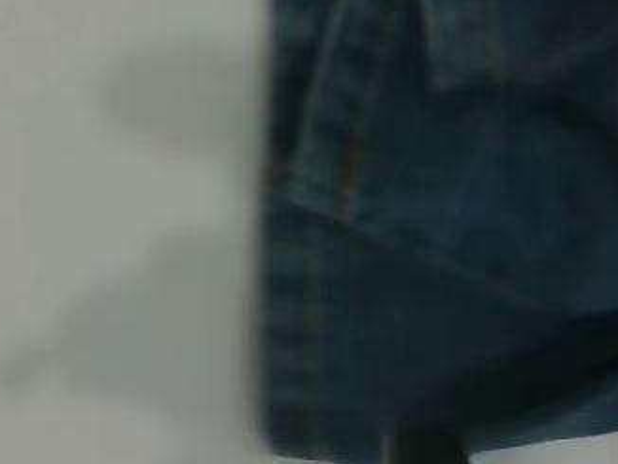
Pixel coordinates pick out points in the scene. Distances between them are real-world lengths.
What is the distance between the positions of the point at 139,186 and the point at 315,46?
60 millimetres

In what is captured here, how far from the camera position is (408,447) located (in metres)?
0.118

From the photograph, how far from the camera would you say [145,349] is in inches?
11.97

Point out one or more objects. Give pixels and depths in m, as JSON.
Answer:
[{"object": "leg hems", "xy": [452, 148], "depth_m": 0.303}]

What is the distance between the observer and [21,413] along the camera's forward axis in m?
0.303

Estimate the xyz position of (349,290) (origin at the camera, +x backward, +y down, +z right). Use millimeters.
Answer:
(-305, 15, 11)

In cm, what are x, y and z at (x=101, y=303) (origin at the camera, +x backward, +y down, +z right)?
(-30.5, 1.9, -5.5)

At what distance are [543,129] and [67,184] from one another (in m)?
0.126

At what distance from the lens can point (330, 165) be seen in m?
0.305

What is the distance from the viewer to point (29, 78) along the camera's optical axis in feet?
1.020

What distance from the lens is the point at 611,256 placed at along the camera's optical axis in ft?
0.984

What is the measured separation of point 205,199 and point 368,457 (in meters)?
0.080

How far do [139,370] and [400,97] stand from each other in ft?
0.326

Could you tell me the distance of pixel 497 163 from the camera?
30.3cm

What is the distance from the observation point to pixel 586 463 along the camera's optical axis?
30.1 cm
